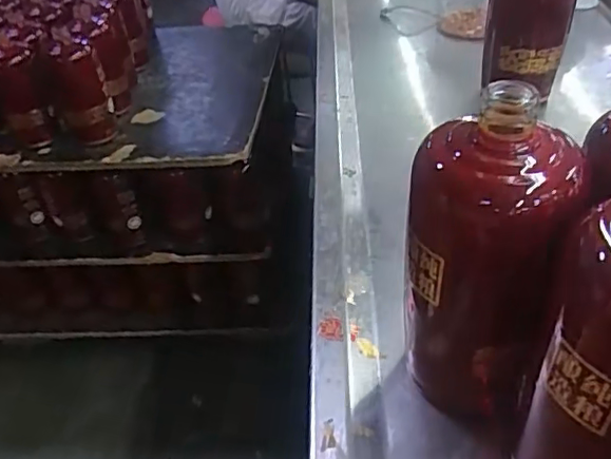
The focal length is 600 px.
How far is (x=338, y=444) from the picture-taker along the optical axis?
0.34 meters

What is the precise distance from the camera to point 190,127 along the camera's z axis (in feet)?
3.45

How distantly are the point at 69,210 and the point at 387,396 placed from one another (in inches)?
34.25

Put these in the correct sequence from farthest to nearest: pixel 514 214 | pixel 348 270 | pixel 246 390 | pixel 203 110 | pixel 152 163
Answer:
pixel 246 390, pixel 203 110, pixel 152 163, pixel 348 270, pixel 514 214

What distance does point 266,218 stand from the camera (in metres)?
1.06

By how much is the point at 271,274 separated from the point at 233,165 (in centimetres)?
25.1

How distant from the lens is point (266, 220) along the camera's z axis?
1.06 m

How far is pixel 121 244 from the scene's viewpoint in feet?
3.63

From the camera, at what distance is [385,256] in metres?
0.46

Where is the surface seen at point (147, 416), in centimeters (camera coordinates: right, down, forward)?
(-32.0, 37.8, 122.2)

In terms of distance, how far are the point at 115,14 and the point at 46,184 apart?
0.34 metres

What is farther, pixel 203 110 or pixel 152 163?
pixel 203 110

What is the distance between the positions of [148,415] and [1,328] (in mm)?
364

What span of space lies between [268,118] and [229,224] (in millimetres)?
559

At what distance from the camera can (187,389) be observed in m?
1.26

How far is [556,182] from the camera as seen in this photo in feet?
0.87

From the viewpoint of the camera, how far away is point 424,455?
33.8 centimetres

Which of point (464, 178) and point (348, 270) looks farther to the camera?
point (348, 270)

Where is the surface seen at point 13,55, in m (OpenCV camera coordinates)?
(-0.456, -0.272, 0.937)

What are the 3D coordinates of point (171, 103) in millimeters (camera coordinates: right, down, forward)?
(-253, -237, 1127)

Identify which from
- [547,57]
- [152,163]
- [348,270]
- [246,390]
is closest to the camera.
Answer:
[348,270]

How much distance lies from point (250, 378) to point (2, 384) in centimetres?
50.6

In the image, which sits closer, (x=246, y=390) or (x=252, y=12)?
(x=246, y=390)
